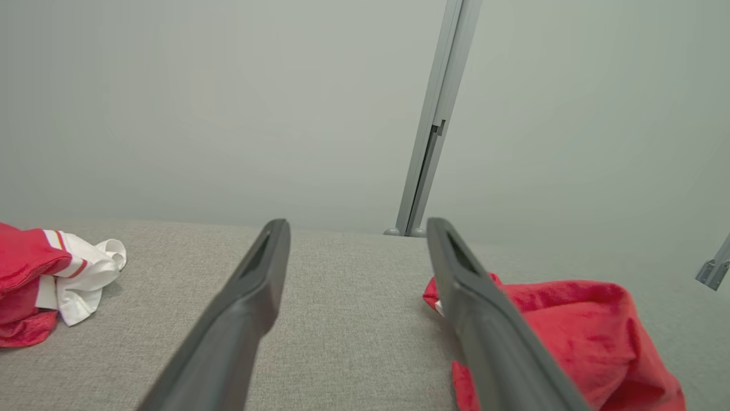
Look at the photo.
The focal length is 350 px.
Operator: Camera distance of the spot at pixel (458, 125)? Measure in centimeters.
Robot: 74.3
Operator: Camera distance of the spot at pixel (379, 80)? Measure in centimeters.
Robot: 66.7
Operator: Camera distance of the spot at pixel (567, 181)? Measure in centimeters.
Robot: 84.3
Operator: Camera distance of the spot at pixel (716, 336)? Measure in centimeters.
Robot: 40.5
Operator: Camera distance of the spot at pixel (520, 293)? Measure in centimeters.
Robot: 25.1
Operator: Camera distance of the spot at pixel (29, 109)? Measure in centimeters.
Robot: 58.0
